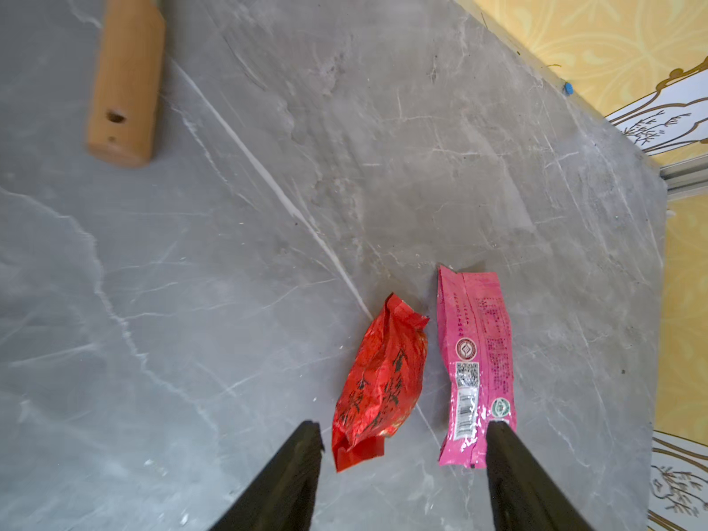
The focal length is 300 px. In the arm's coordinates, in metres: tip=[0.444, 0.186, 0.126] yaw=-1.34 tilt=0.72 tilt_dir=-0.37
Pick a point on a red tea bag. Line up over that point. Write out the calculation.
Red tea bag: pixel (382, 386)
Where the gripper would land: (322, 366)
Offset right in the picture ≈ 0.027 m
Offset up in the picture ≈ -0.005 m
Picture right, in the arm's axes = (cos(yaw), sin(yaw)) = (cos(-1.34), sin(-1.34)) = (0.229, -0.973)
Picture up, in the arm's axes = (-sin(yaw), cos(yaw)) = (0.973, 0.229)
Move = offset right × picture right + offset up × picture up = 0.027 × (0.229, -0.973) + (-0.005) × (0.973, 0.229) = (0.001, -0.027) m
Goal = tip + move = (0.444, 0.186) + (0.001, -0.027) = (0.445, 0.159) m
Length of the move = √(0.001² + (-0.027)²) = 0.027 m
Already lined up (within 0.02 m)? 0.027 ≥ 0.02, so no
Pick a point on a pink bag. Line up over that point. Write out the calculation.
Pink bag: pixel (474, 325)
Where the gripper would land: (322, 366)
Offset right in the picture ≈ 0.105 m
Offset up in the picture ≈ 0.026 m
Picture right, in the arm's axes = (cos(yaw), sin(yaw)) = (cos(-1.34), sin(-1.34)) = (0.229, -0.973)
Picture up, in the arm's axes = (-sin(yaw), cos(yaw)) = (0.973, 0.229)
Move = offset right × picture right + offset up × picture up = 0.105 × (0.229, -0.973) + 0.026 × (0.973, 0.229) = (0.049, -0.096) m
Goal = tip + move = (0.444, 0.186) + (0.049, -0.096) = (0.493, 0.090) m
Length of the move = √(0.049² + (-0.096)²) = 0.108 m
Already lined up (within 0.02 m)? 0.108 ≥ 0.02, so no
